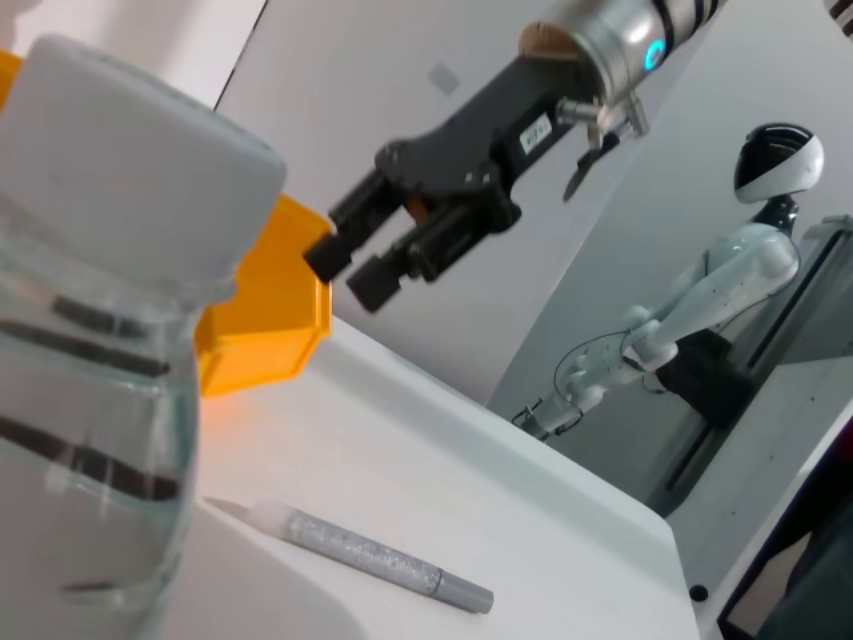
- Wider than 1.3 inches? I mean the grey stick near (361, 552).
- no
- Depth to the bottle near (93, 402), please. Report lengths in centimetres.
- That's 9.6 centimetres.
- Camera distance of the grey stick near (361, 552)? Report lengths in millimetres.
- Close to 393 millimetres.
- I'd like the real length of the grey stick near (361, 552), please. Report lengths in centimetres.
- It's about 14.2 centimetres long.
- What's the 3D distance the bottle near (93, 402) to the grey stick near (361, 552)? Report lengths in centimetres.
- 31.5 centimetres
